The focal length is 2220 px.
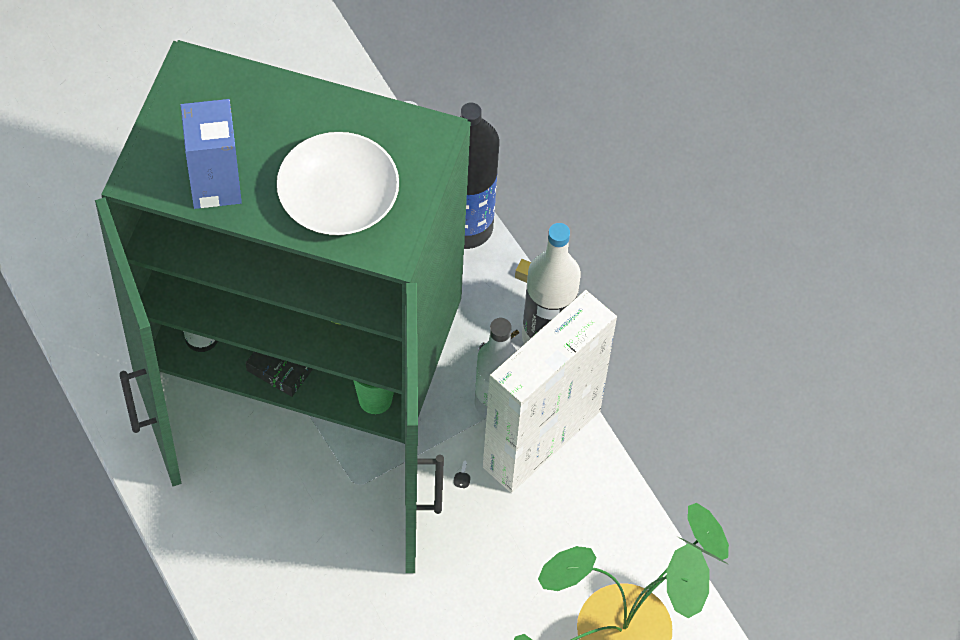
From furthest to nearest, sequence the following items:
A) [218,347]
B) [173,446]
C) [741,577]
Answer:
[741,577] → [218,347] → [173,446]

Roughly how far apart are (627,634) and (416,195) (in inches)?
26.07

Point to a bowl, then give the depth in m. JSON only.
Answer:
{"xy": [338, 183], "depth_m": 2.918}

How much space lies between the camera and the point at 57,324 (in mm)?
3348

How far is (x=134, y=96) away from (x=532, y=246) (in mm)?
951

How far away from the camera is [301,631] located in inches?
122.85

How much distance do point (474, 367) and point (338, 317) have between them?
38.7 cm

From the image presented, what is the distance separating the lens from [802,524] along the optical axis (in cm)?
394.6

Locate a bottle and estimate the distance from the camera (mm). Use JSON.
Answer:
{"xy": [550, 282], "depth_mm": 3170}

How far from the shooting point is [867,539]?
3.936m

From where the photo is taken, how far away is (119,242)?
2.867m

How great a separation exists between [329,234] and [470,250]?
1.901 ft

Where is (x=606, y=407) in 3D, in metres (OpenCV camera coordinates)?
(0.231, 0.160, 4.048)

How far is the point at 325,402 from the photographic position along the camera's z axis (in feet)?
10.777

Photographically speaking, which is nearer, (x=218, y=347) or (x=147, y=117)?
(x=147, y=117)

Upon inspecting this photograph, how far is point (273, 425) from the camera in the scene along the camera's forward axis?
327.7 cm

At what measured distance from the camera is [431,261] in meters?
2.984

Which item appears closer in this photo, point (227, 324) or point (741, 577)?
point (227, 324)

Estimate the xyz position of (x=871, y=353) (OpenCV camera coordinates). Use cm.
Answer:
(72.8, 6.2, 412.1)
